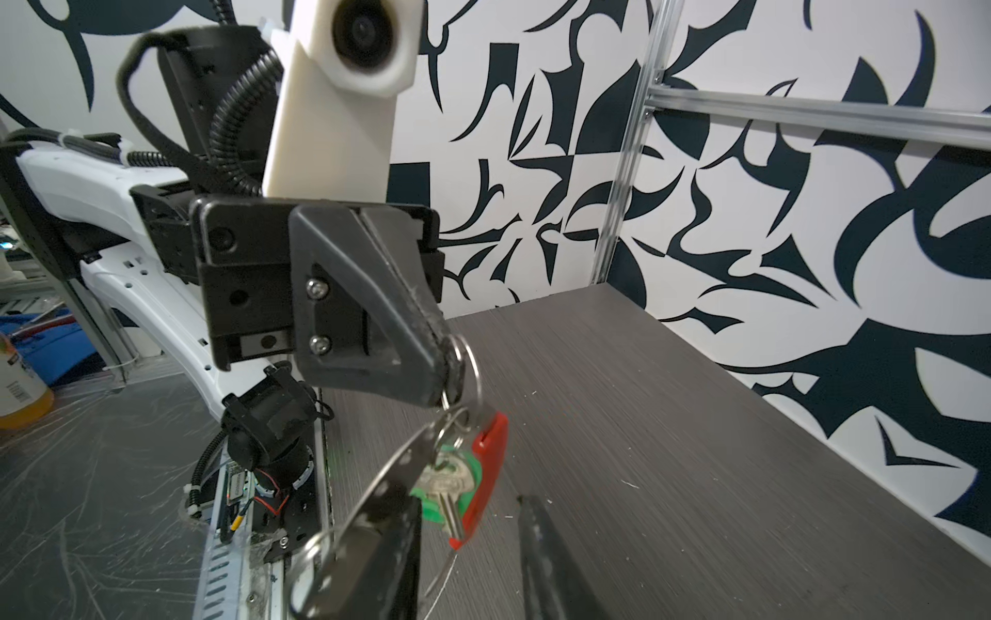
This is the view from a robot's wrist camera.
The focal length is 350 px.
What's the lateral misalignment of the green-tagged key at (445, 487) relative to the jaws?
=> 0.6 cm left.
